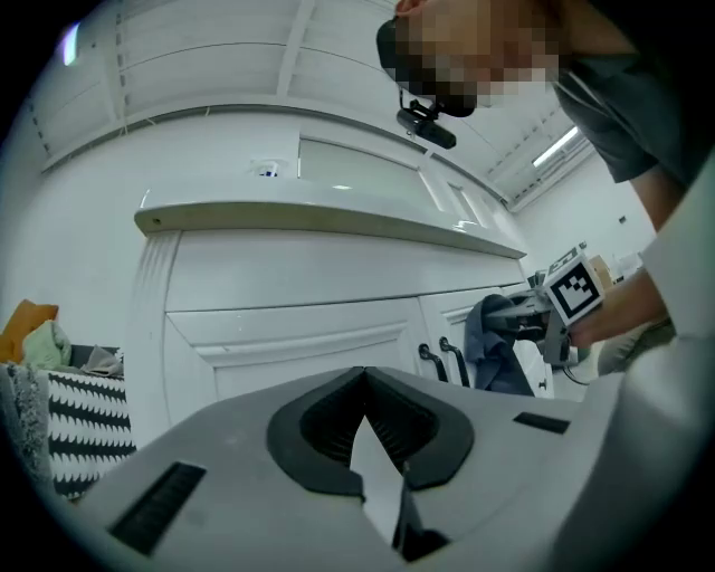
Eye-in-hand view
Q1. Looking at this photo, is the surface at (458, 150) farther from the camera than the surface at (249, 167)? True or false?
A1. true

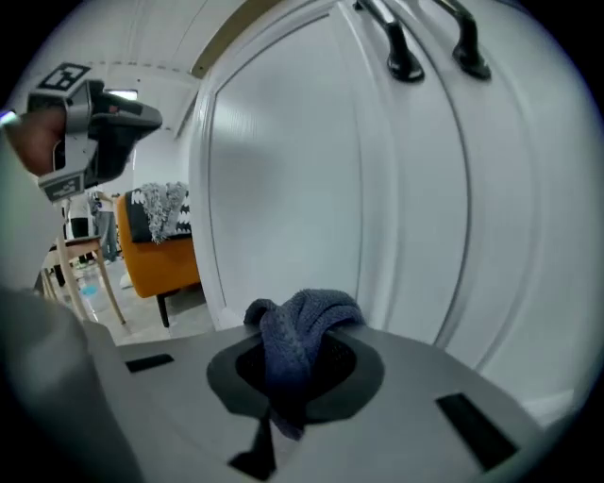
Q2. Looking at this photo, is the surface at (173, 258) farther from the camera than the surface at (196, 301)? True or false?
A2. false

